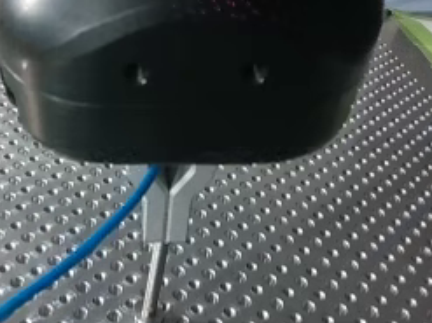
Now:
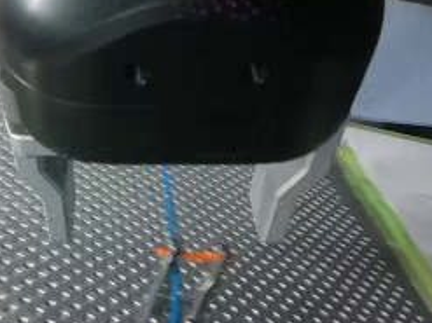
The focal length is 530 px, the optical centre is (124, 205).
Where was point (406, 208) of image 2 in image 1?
out of view
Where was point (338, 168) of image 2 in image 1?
[423, 60]
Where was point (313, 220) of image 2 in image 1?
[391, 111]
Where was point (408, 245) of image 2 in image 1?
out of view
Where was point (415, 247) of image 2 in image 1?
out of view
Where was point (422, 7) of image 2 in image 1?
out of view
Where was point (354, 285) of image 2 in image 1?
out of view
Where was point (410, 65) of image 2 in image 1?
out of view
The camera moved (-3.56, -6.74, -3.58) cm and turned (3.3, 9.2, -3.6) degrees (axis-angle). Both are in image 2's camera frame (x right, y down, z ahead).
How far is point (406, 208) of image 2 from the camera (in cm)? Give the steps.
Same point in image 1: out of view, so can't triangulate
Depth ≈ 71.0 cm
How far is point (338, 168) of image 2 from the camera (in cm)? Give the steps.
Same point in image 1: (423, 60)
Lens distortion: small
With the camera's turn undone = (423, 60) rotated by (-3.3, -9.2, 3.6) degrees = (323, 116)
Shift in y = 116 - 168 = -52 px
Pixels from centre = 116 - 205 = -89 px
Depth = (focal length × move down - pixels from centre × move ahead) / shift = (530 × (-6.74) - (-89) × (-3.58)) / (-52) = (-3572.2 - 318.62) / (-52) = -3890.82 / (-52) = 74.8 cm
